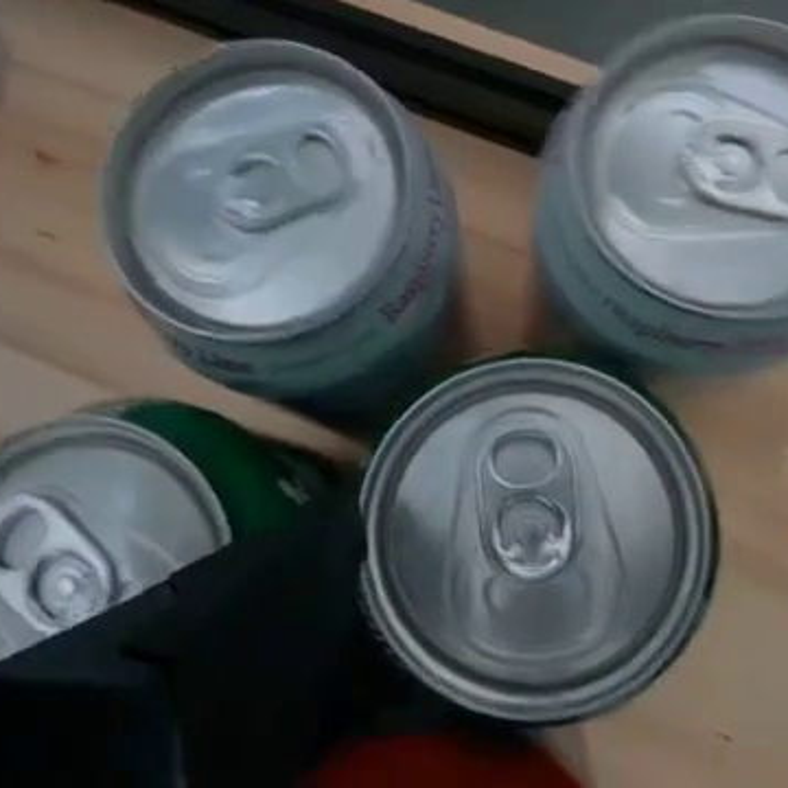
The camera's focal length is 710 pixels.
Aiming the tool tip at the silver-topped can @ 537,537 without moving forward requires 5 mm to the left and 4 mm down.
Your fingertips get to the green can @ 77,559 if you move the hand 76 mm to the left, 6 mm down and 3 mm back.
